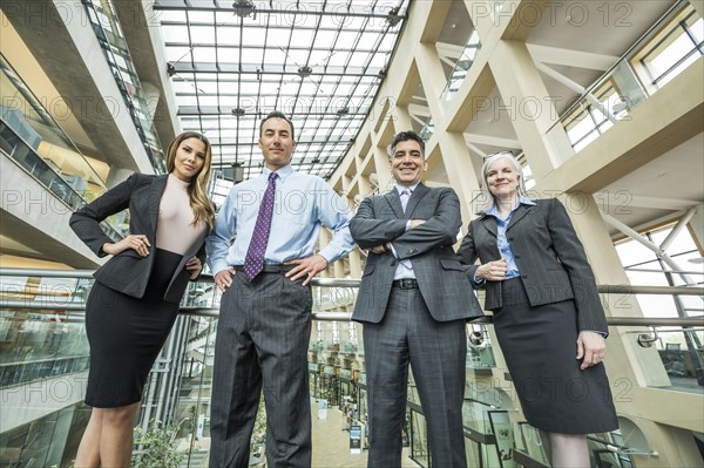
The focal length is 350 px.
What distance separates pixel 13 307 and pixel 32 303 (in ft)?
0.85

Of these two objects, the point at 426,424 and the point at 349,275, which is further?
the point at 349,275

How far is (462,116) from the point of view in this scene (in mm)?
9867

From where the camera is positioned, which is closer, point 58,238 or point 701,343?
point 701,343

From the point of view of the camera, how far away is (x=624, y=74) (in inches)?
201

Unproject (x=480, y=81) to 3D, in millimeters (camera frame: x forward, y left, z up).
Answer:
(8789, -3264, 3875)

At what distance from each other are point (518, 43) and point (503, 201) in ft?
24.0

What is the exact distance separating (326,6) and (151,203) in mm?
14636

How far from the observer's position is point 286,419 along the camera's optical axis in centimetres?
153

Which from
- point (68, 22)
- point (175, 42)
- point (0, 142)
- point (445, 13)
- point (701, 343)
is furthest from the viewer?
point (175, 42)

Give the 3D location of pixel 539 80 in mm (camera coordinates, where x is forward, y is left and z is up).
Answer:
(7367, -3986, 3273)

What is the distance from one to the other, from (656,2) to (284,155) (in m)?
11.1

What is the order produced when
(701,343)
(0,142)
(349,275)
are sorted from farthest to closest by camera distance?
(349,275) → (0,142) → (701,343)

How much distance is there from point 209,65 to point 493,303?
17182 mm

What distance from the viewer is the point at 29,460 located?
2.32 metres

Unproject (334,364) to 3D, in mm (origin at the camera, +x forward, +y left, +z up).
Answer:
(11375, 559, -4283)

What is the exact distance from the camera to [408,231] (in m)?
1.87

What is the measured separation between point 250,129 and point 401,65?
997 centimetres

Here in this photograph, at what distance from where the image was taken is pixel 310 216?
201 centimetres

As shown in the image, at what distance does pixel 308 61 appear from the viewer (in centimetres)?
1627

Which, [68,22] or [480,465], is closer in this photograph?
[480,465]

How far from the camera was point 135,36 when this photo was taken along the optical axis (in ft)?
37.5

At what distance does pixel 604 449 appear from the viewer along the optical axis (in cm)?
226
